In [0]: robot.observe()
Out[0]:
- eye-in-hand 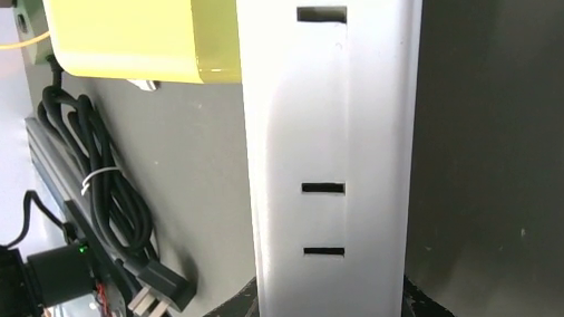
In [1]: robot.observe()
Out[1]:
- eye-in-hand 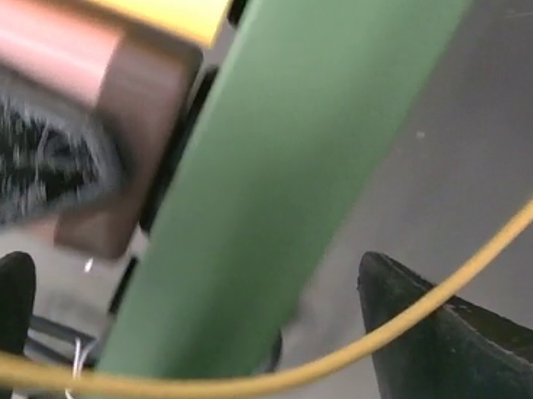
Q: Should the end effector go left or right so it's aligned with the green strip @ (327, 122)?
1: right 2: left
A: 1: right
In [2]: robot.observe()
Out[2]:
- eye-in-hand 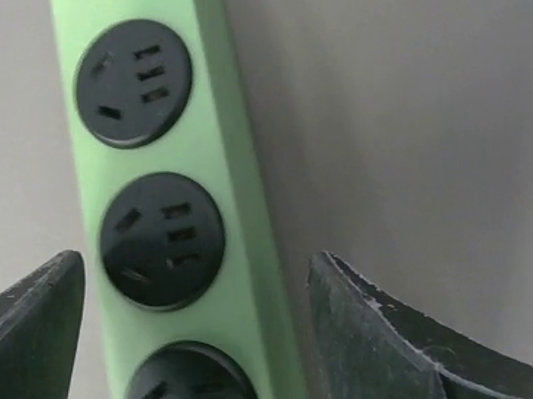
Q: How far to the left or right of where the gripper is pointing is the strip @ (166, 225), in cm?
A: left by 0.8 centimeters
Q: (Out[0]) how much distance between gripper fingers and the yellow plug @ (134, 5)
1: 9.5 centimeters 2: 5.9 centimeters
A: 1: 9.5 centimeters
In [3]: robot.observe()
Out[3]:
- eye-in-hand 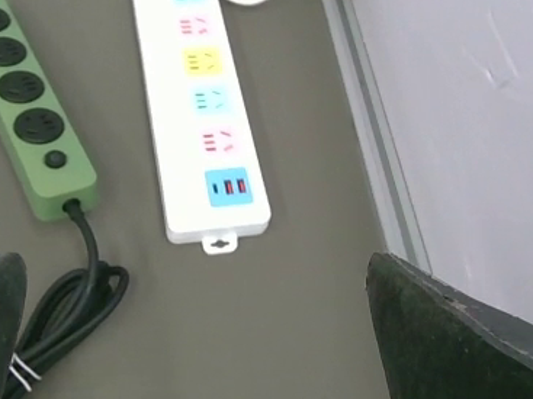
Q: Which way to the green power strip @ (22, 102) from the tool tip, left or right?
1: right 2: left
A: 2: left
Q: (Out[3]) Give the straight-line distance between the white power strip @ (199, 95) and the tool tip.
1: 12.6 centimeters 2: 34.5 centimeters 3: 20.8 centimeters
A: 2: 34.5 centimeters
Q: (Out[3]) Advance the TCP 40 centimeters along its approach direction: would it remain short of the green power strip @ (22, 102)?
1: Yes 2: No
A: 2: No
